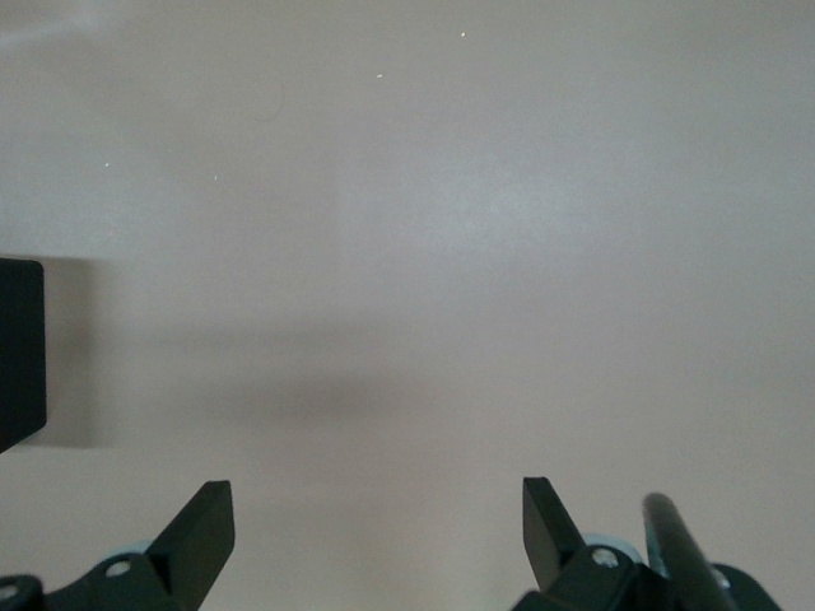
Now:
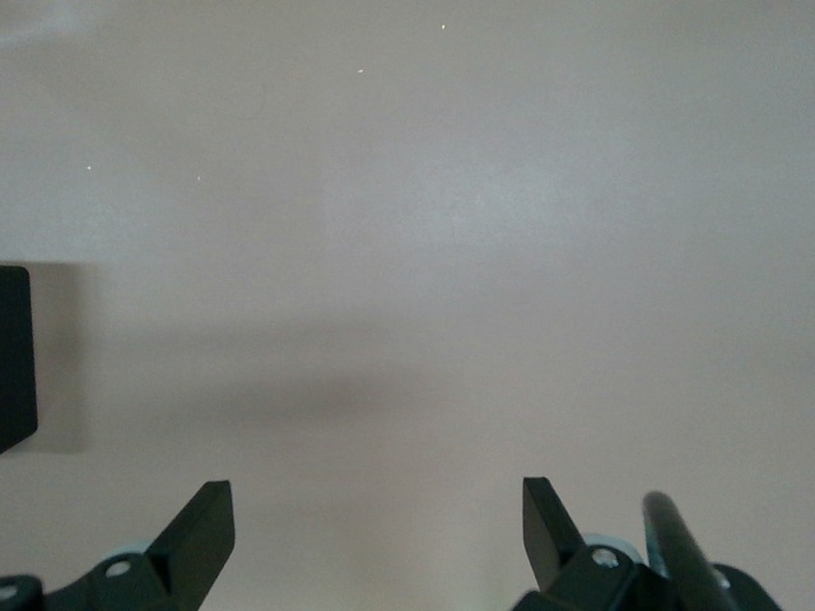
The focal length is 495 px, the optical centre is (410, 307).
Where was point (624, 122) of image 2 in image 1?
[639, 134]
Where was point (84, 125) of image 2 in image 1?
[103, 122]
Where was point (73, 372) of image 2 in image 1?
[83, 368]
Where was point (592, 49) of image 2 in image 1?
[610, 60]
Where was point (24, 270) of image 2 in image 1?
[39, 265]
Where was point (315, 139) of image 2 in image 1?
[332, 142]
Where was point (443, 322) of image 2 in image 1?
[455, 327]
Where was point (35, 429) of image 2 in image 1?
[42, 424]
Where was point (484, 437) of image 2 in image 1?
[492, 443]
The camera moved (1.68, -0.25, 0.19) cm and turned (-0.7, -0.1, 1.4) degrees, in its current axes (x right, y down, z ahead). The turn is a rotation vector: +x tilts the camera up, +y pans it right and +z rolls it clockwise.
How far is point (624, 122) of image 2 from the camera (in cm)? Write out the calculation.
Match in image 1: (639, 134)
Lens distortion: small
Without the rotation = (639, 134) rotated by (0.7, 0.1, -1.4) degrees = (637, 121)
Shift in x = 637 - 624 = 13 px
Pixels from centre = 637 - 410 = 227 px
Depth = (focal length * move right - pixels from centre * move ahead) / shift = (495 * 1.68 - 227 * 0.19) / 13 = (831.6 - 43.13) / 13 = 788.47 / 13 = 60.7 cm
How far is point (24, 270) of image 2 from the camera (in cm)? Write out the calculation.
Match in image 1: (39, 265)
Lens distortion: small
Without the rotation = (39, 265) rotated by (0.7, 0.1, -1.4) degrees = (39, 268)
Shift in x = 39 - 24 = 15 px
Pixels from centre = 39 - 410 = -371 px
Depth = (focal length * move right - pixels from centre * move ahead) / shift = (495 * 1.68 - (-371) * 0.19) / 15 = (831.6 - (-70.49)) / 15 = 902.09 / 15 = 60.1 cm
